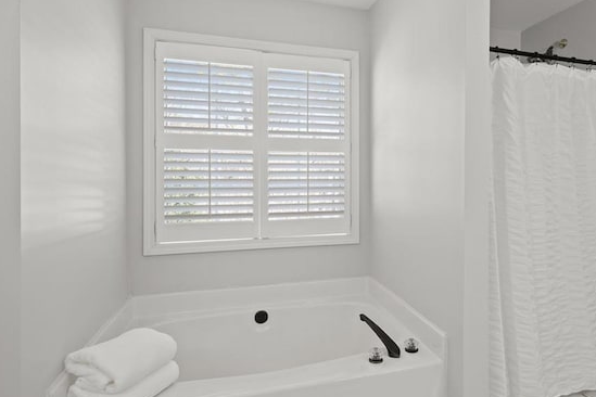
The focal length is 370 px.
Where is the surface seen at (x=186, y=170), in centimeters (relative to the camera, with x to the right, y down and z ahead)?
(-67, -16, 226)

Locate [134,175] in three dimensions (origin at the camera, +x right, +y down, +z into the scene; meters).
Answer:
(-0.95, -0.13, 2.20)

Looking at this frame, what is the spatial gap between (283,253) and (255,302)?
1.18 feet

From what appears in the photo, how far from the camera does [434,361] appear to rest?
62.6 inches

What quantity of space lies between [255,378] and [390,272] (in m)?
1.08

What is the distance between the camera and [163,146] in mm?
2241

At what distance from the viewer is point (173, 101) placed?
2.26 m

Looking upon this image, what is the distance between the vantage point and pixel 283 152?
241cm

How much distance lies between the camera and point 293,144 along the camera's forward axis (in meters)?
2.43

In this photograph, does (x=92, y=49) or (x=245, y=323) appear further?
(x=245, y=323)

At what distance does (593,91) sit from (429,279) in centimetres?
144

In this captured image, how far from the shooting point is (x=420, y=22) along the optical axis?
6.10ft

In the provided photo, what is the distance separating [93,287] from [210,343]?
0.78 metres

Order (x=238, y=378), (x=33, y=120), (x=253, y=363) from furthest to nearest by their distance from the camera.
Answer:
(x=253, y=363), (x=238, y=378), (x=33, y=120)

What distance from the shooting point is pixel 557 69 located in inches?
75.3

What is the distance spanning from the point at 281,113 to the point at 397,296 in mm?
1350

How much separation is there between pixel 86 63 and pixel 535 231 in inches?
88.2

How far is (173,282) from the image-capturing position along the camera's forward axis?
2.27 m

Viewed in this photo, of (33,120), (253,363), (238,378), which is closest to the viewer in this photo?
(33,120)

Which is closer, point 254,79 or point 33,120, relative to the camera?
point 33,120

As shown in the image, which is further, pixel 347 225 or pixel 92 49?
pixel 347 225

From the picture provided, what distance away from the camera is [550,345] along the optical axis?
1.88 m

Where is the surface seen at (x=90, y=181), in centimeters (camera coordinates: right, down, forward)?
(-87, -7, 161)
